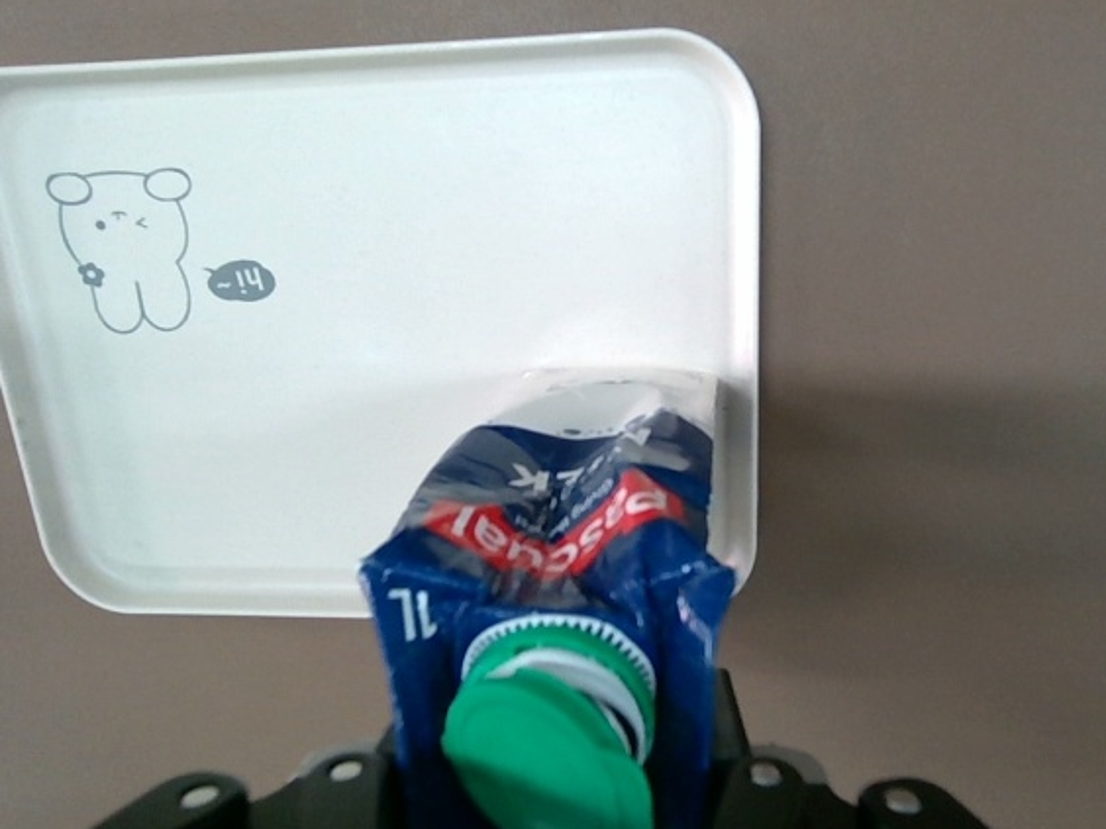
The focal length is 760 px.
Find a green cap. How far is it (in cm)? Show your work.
Location: (546, 739)
Endpoints: (442, 739), (650, 742)
Span in the image = √((650 - 442)² + (742 - 739)²) = 208 px
Physical span ≈ 3.2 cm
Depth = focal length × physical span / span in the image = 760 × 3.2 / 208 = 11.7 cm
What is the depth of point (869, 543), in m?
0.305
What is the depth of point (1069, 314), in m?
0.276
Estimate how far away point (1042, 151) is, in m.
0.263
